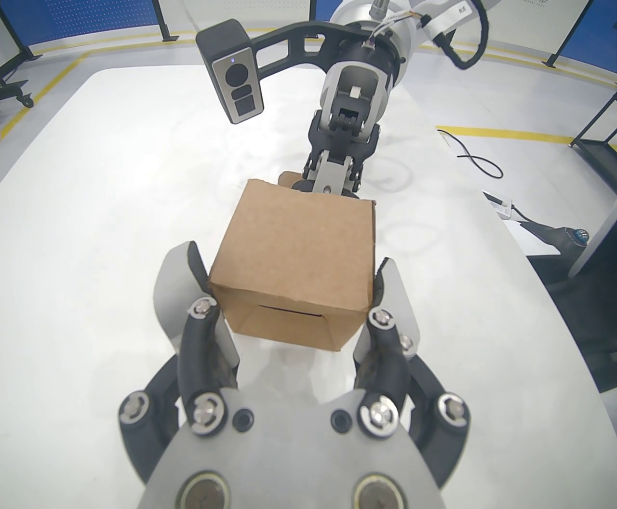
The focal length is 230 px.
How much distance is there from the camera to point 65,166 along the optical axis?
10.26 inches

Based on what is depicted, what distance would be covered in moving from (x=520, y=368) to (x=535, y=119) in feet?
8.284

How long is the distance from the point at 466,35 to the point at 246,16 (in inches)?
97.96

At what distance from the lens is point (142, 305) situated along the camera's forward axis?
0.598ft

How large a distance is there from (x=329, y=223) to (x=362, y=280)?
38mm

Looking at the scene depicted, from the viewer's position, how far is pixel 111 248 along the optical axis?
0.207m

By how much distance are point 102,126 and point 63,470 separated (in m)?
0.389

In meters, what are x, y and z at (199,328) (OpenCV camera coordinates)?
(-0.034, 0.025, 0.082)

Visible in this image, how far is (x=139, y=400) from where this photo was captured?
0.068 meters

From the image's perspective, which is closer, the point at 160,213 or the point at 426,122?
the point at 160,213

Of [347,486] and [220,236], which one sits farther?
[220,236]

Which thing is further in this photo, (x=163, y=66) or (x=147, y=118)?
(x=163, y=66)

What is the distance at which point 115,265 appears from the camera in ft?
0.651

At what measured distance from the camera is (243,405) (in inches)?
2.48

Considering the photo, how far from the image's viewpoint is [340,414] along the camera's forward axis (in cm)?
6.1

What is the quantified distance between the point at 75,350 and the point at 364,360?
20.4cm

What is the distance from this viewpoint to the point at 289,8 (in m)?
2.028

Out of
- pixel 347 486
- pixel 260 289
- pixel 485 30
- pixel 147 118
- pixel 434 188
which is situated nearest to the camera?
pixel 347 486

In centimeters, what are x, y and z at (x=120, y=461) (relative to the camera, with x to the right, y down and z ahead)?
(-10.7, 12.4, 12.9)

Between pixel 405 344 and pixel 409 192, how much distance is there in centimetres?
24.2

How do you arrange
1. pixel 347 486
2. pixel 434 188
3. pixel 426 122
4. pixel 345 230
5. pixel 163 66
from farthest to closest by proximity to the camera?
pixel 163 66 → pixel 426 122 → pixel 434 188 → pixel 345 230 → pixel 347 486

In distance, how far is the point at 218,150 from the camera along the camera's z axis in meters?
0.290

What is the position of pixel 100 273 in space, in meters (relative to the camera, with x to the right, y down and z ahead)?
(-0.169, 0.012, 0.194)
